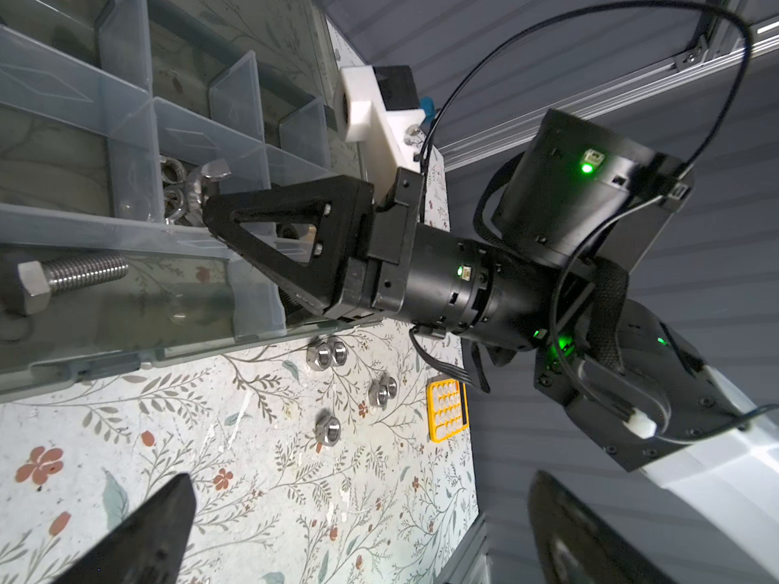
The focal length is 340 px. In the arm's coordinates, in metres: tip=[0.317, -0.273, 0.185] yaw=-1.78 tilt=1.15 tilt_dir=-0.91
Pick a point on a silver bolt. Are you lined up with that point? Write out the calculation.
Silver bolt: at (29, 279)
Where the gripper would land if lowered vertically: (106, 455)
Error right in the image: about -0.054 m
Error up in the image: about 0.073 m
Image right, in the arm's axes = (cos(yaw), sin(yaw)) = (cos(-1.78), sin(-1.78)) = (-0.208, -0.978)
Image up, in the arm's axes = (-sin(yaw), cos(yaw)) = (0.978, -0.208)
Move = error right * image right + error up * image up = -0.054 * (-0.208, -0.978) + 0.073 * (0.978, -0.208) = (0.083, 0.038) m
Goal = tip + move = (0.317, -0.273) + (0.083, 0.038) = (0.400, -0.235) m
Distance to move = sqrt(0.083^2 + 0.038^2) = 0.091 m
Lined up (within 0.02 m)? 0.091 >= 0.02, so no
